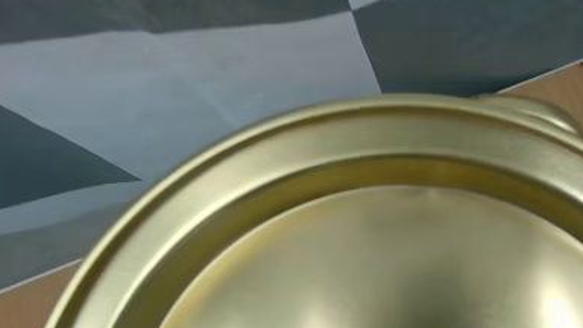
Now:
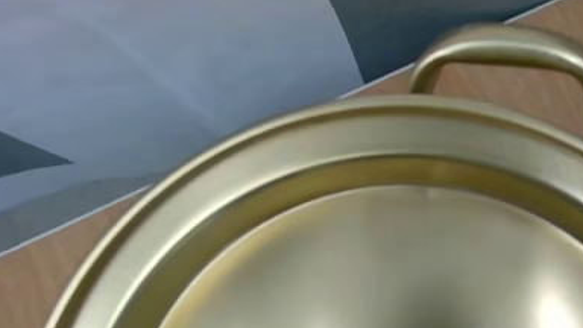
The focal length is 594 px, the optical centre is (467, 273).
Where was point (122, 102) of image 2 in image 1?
[195, 136]
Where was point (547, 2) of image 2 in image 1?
[548, 71]
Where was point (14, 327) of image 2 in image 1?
hidden
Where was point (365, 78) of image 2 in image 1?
hidden
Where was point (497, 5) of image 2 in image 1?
[506, 73]
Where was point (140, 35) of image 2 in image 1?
[221, 87]
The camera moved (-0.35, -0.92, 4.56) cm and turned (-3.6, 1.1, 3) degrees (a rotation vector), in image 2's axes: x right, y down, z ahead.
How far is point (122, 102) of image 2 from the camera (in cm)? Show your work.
Match in image 1: (195, 136)
Lens distortion: small
Without the rotation = (195, 136) rotated by (3.6, -1.1, -3) degrees = (169, 110)
Shift in x = 169 - 122 = 47 px
Pixels from centre = 169 - 467 = -298 px
Depth = (focal length · move right - pixels from centre · move ahead) / shift = (594 · (-0.35) - (-298) · 4.56) / 47 = (-207.9 - (-1358.88)) / 47 = 1150.98 / 47 = 24.5 cm
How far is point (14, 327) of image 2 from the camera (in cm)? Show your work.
Match in image 1: hidden, so can't triangulate
Depth ≈ 22.3 cm
